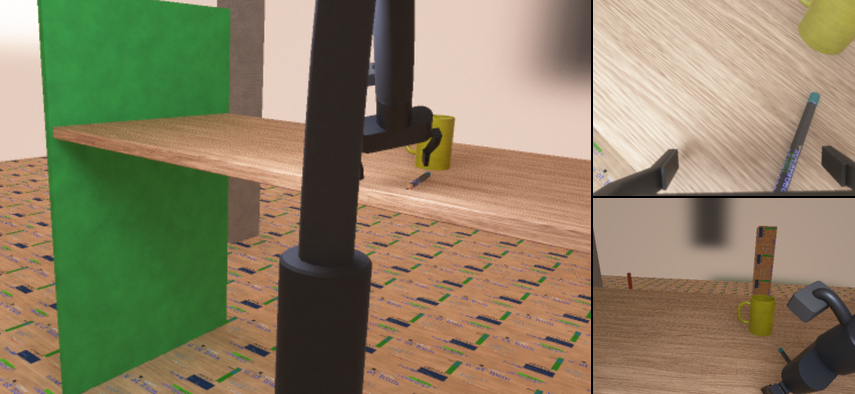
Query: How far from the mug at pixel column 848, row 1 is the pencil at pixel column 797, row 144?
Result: 15.3 centimetres
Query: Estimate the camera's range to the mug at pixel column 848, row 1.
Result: 21.0 centimetres
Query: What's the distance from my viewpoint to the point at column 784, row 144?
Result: 19.2 centimetres
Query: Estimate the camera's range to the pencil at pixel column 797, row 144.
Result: 18.3 centimetres
